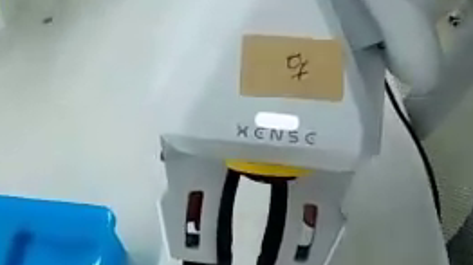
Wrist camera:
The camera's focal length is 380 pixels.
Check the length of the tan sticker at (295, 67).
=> Roughly 0.025 m at its longest.
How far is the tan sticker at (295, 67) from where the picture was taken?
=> It's 0.091 m away.
